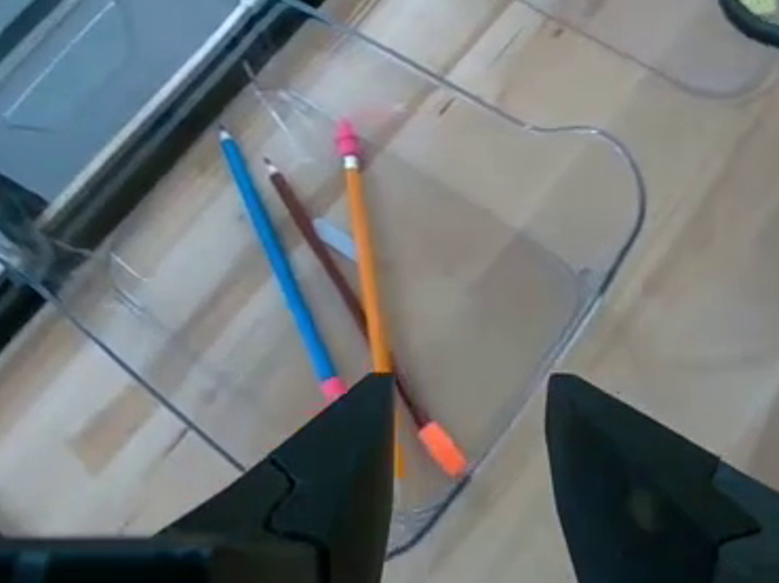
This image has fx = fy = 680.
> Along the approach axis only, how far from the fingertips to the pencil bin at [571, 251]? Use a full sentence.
The gripper's remaining advance to be level with the pencil bin at [571, 251] is 225mm.
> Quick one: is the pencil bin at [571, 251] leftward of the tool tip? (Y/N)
N
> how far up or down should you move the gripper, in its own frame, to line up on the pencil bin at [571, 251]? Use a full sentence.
In the tool frame, the vertical correction needed to align with the pencil bin at [571, 251] is 41mm down.
